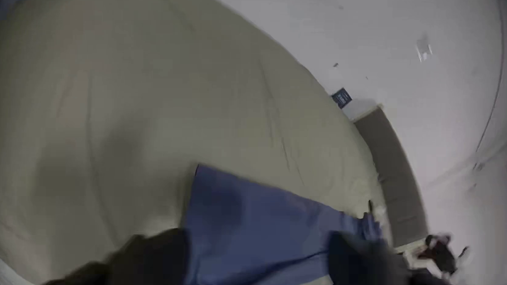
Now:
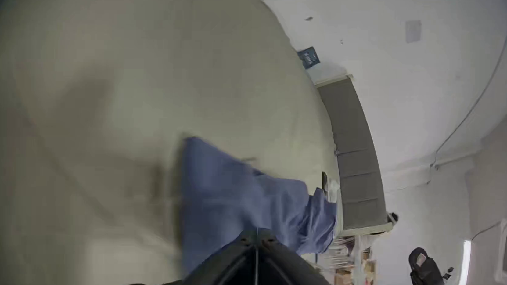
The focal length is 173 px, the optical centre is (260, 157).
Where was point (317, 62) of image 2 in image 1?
[349, 100]
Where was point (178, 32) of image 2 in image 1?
[278, 132]
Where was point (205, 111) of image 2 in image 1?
[302, 178]
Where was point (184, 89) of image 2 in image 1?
[293, 169]
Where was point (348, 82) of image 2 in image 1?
[379, 111]
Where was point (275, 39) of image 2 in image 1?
[316, 98]
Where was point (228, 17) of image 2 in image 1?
[290, 102]
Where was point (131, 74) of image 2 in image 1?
[274, 167]
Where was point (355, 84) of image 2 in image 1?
[385, 111]
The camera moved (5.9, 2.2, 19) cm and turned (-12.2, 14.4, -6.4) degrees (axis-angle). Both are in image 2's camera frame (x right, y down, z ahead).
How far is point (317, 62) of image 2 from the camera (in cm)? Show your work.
Same point in image 1: (349, 100)
Lens distortion: too large to triangulate
Depth by eye ≈ 117.0 cm
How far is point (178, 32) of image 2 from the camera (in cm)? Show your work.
Same point in image 1: (278, 132)
Lens distortion: too large to triangulate
Depth by eye ≈ 16.1 cm
